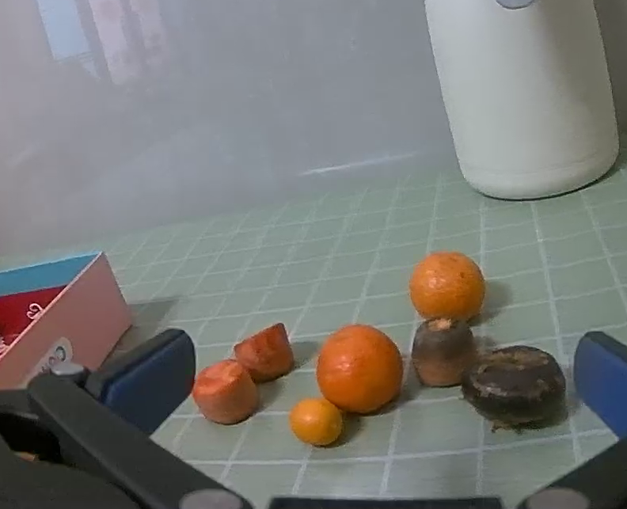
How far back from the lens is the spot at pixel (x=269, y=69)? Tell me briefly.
Depth: 21.1 in.

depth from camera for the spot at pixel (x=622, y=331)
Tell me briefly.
Depth: 9.4 in.

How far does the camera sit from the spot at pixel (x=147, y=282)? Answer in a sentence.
It's about 18.9 in away.

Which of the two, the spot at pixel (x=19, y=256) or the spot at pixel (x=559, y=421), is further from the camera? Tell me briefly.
Probably the spot at pixel (x=19, y=256).

